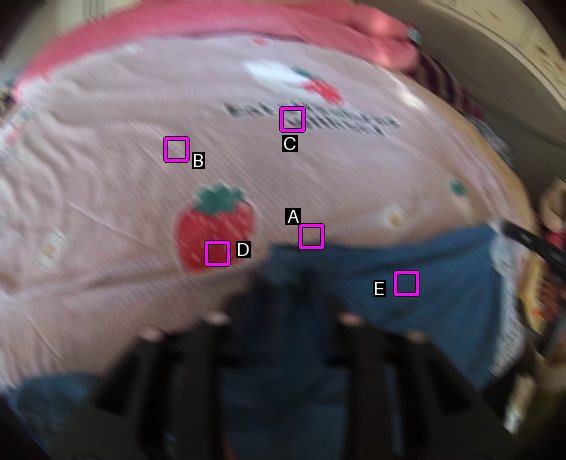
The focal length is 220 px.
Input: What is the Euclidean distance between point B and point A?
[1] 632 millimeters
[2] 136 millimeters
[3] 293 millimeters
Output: 2
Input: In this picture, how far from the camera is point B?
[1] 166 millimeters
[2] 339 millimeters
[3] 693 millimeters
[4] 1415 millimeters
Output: 1
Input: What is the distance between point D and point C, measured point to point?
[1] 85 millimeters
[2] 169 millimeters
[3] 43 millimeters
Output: 2
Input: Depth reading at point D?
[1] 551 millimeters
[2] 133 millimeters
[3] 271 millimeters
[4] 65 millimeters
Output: 2
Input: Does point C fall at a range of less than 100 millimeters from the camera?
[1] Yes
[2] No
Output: 2
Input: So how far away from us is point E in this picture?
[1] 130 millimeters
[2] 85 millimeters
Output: 1
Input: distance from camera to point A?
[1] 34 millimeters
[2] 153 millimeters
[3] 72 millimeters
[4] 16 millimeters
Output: 2
